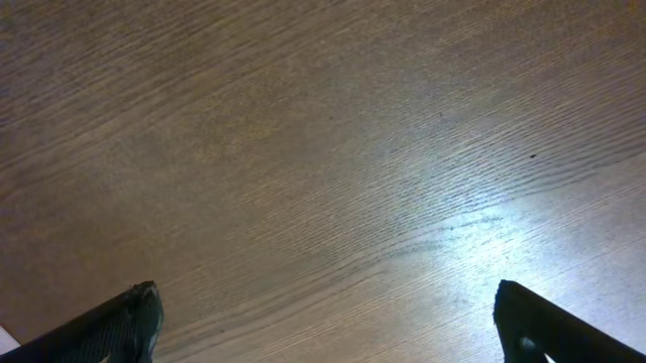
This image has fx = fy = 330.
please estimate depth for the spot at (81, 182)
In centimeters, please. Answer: 20.4 cm
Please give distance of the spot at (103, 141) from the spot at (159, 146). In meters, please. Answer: 0.033 m
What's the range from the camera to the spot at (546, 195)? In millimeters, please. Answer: 244 mm
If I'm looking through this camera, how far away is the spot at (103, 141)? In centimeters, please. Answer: 19.8 cm
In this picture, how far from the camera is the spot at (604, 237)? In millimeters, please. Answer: 263 mm
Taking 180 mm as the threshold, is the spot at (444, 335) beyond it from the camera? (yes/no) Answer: yes
